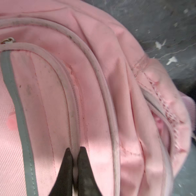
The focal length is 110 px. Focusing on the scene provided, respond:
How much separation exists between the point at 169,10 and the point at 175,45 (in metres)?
0.038

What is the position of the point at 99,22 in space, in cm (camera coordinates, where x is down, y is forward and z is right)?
(-7.0, 10.9, 0.1)

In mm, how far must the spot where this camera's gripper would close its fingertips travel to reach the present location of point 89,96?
50

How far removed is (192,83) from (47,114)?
17.8 cm

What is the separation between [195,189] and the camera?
194 mm

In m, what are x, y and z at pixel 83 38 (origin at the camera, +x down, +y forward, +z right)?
(-0.055, 0.105, -0.015)

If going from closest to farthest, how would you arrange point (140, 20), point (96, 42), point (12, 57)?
point (12, 57)
point (96, 42)
point (140, 20)

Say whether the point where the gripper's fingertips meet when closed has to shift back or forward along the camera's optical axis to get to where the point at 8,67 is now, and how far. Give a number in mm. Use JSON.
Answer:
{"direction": "back", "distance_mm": 17}

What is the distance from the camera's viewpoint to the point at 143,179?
112 millimetres

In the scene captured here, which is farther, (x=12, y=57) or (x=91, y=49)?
(x=91, y=49)

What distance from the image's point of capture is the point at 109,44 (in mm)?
107

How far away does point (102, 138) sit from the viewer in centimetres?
10.2

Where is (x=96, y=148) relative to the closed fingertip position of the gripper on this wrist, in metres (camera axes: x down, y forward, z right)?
(-0.005, 0.009, 0.018)

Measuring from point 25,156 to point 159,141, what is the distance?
0.119 m

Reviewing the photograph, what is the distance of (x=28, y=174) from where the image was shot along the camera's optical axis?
0.294 feet

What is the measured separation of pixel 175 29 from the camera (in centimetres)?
15.0

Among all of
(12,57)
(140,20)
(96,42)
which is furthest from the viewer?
(140,20)

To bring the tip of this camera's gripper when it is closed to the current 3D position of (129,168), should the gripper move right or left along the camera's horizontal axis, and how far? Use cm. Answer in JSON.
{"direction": "right", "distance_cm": 4.8}

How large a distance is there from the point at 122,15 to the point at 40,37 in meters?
0.106

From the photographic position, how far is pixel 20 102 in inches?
3.22

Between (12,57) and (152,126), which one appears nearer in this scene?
(12,57)

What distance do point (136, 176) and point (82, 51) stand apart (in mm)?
117

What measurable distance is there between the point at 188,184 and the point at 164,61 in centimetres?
16.9

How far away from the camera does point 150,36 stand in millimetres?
149

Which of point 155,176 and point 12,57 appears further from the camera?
point 155,176

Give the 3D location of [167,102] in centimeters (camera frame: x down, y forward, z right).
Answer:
(0.4, 11.7, 6.2)

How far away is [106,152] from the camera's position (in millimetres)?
105
